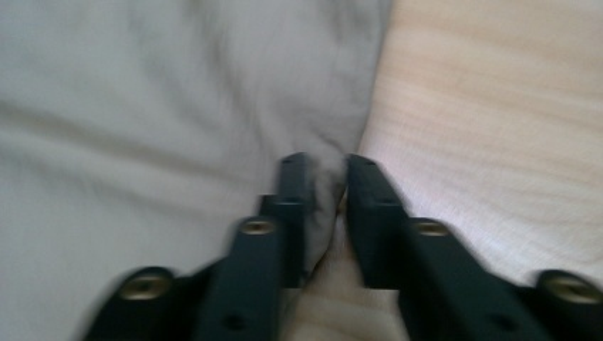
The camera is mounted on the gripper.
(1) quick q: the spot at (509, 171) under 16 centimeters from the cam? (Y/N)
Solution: Y.
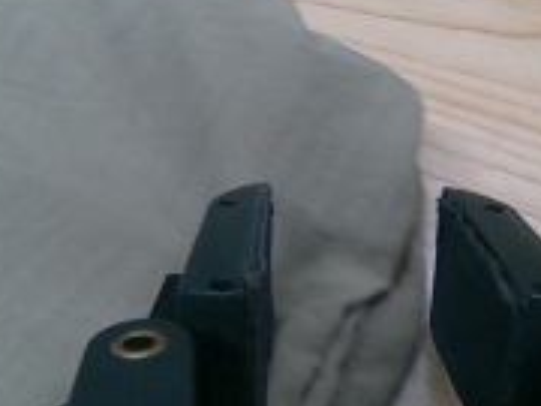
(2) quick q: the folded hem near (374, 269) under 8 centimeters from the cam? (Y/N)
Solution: N.
